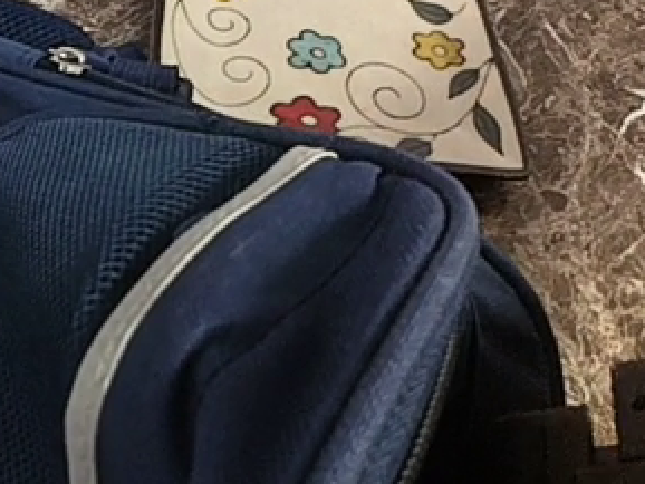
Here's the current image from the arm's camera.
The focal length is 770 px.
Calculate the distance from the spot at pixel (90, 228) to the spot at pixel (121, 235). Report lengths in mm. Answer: 10mm
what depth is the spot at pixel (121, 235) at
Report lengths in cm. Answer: 15.9cm
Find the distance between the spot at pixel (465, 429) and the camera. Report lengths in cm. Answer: 13.6cm
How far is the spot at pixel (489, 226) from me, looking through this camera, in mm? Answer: 409mm
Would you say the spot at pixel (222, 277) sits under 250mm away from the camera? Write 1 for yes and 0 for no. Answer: 1
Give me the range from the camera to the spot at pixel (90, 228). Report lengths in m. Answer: 0.164m
